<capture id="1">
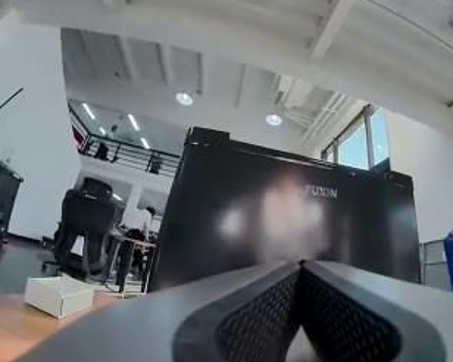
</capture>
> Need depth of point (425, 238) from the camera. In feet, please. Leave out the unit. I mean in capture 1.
6.4
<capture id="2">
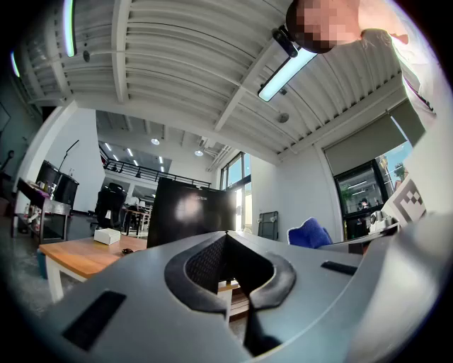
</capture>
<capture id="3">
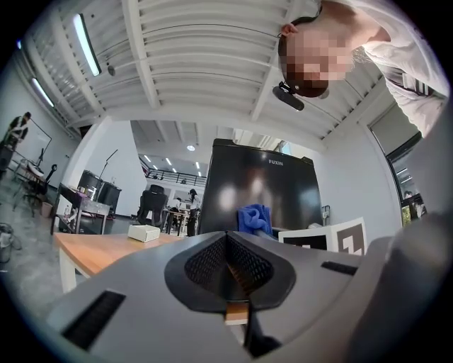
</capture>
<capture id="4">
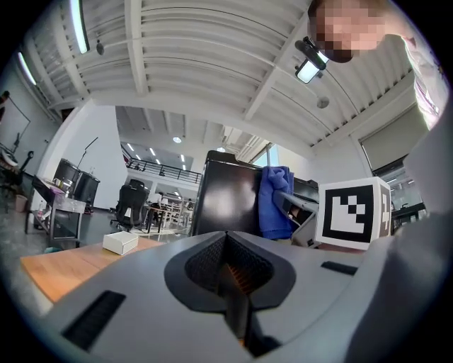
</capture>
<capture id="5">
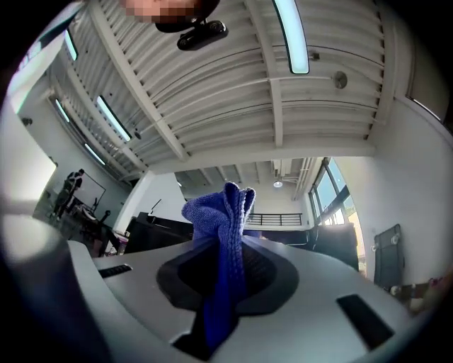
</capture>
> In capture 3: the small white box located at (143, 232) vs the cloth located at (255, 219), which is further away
small white box
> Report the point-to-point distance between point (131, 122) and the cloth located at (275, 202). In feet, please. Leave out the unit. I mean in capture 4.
19.6
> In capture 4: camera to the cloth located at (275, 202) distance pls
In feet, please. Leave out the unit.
0.7
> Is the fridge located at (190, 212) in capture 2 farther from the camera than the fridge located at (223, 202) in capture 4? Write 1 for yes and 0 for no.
1
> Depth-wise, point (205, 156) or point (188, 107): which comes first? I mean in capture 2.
point (188, 107)
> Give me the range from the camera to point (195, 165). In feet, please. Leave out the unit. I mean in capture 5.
7.2
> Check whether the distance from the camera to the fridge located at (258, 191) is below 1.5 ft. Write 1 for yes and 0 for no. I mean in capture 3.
1
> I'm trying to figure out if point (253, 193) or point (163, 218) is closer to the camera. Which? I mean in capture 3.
point (253, 193)
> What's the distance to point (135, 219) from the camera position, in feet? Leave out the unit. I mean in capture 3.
12.0
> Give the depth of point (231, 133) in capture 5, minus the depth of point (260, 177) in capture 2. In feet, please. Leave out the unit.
-5.3
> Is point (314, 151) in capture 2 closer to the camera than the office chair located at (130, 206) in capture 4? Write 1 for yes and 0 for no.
0
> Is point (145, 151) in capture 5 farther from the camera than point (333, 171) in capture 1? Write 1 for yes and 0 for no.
1
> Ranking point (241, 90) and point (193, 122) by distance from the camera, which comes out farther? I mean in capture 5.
point (193, 122)
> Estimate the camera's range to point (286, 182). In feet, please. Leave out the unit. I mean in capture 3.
1.0
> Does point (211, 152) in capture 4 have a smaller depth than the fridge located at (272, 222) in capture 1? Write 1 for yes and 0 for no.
1
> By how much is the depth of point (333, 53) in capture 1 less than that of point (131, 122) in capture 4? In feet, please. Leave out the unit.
5.9
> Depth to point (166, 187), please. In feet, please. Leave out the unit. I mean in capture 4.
16.1
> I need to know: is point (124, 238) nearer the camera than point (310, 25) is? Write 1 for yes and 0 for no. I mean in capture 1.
0
